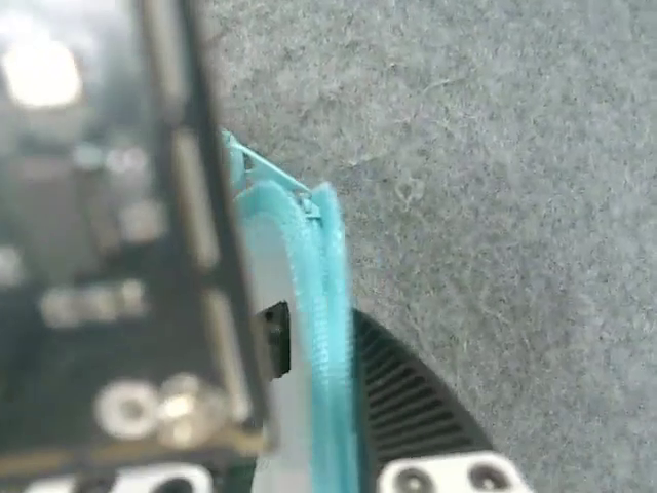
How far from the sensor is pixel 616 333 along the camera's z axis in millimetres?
255

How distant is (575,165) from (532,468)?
16.2cm

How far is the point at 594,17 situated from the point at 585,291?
0.147 m

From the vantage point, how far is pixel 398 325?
229mm

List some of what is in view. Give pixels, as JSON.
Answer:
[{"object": "pouch", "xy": [325, 267]}, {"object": "blurry circuit board", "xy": [114, 257]}]

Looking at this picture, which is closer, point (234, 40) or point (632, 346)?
point (234, 40)

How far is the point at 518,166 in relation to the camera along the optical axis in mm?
242

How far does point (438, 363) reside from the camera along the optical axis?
23.4cm

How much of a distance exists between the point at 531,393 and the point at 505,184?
0.111 m

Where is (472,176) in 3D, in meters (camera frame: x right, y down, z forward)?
(0.069, -0.036, 0.237)

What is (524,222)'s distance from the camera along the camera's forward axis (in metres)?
0.243

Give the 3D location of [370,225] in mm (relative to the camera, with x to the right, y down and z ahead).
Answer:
(15, -10, 226)

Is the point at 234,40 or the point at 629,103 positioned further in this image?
the point at 629,103

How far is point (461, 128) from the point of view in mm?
235

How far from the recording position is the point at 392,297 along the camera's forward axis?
228 mm

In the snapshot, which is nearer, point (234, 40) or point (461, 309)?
point (234, 40)

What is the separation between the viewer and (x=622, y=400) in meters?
0.256

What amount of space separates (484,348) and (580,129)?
0.418 feet
